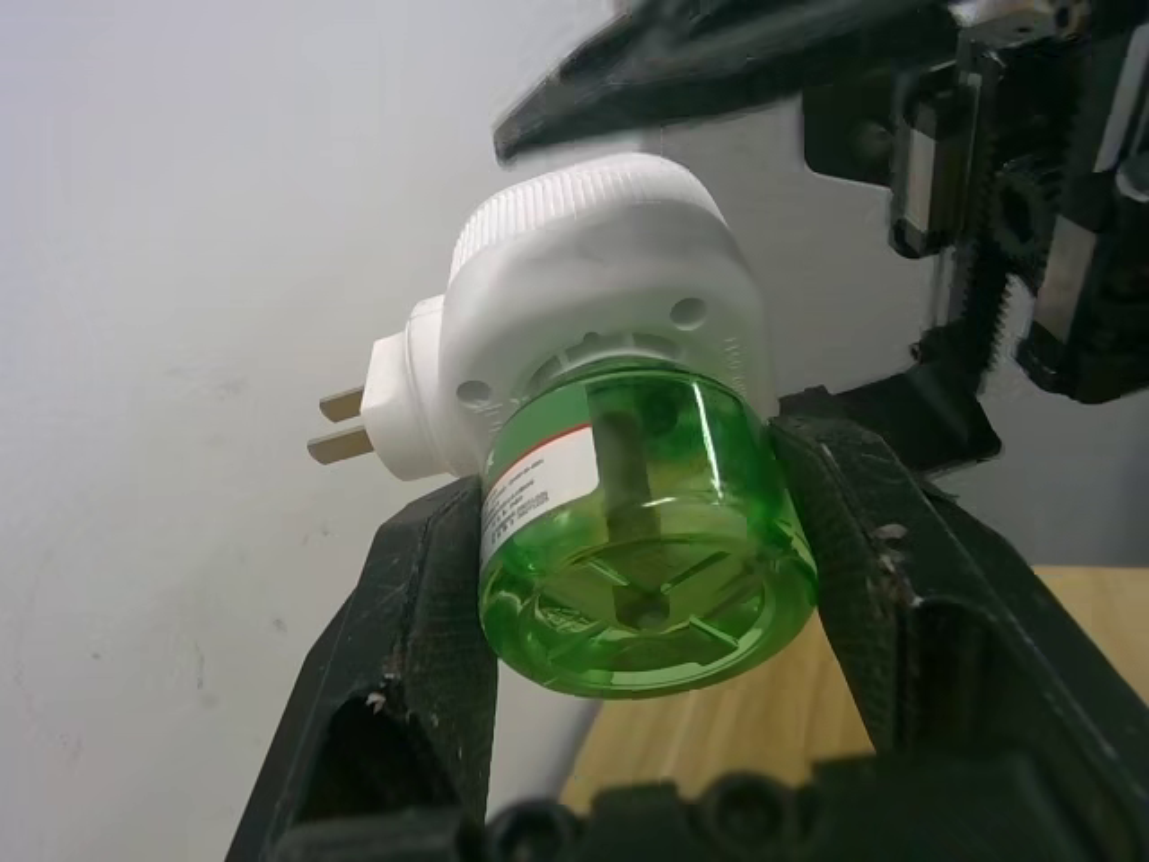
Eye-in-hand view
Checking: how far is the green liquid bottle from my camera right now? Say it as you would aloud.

eight centimetres

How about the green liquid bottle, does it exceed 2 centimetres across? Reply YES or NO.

YES

